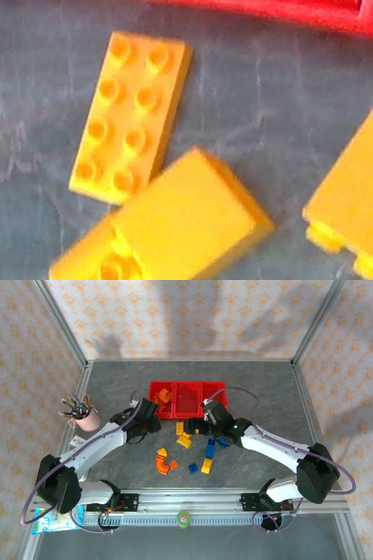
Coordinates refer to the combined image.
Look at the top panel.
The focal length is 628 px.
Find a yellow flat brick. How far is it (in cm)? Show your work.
Location: (131, 121)
Edge pixels: (106, 203), (154, 38)
Apparent size = √((154 - 106)² + (203 - 38)²) = 172 px
True size ≈ 6.5 cm
Distance = focal length · true size / apparent size = 628 · 6.5 / 172 = 23.7 cm
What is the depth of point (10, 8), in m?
0.285
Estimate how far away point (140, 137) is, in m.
0.231
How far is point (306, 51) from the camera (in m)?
0.222
